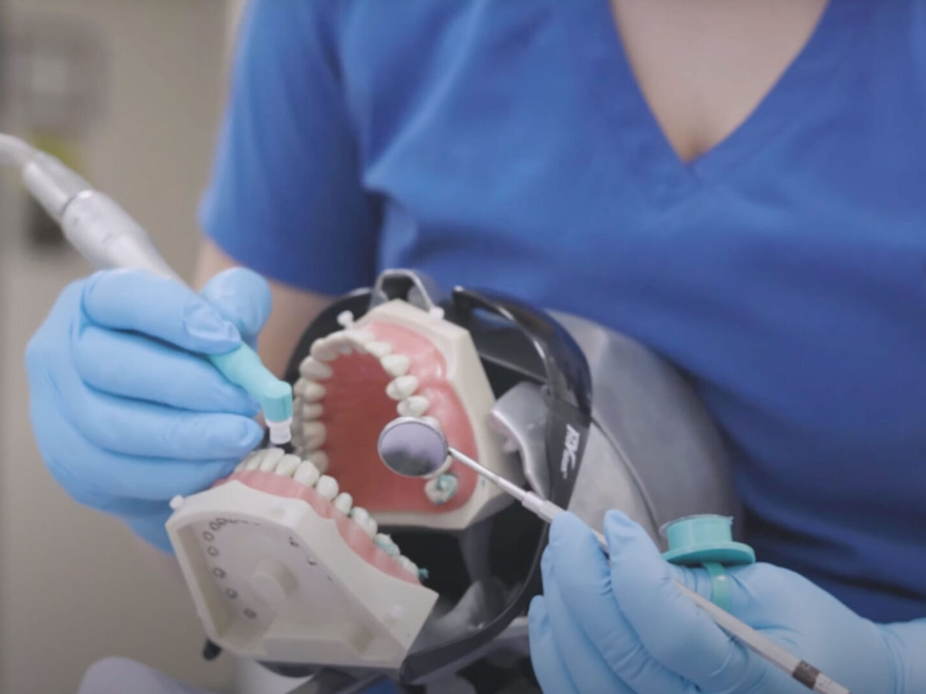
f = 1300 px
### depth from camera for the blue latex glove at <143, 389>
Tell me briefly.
The blue latex glove at <143, 389> sits about 0.422m away.

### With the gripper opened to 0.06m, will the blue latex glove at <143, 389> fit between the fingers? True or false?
false

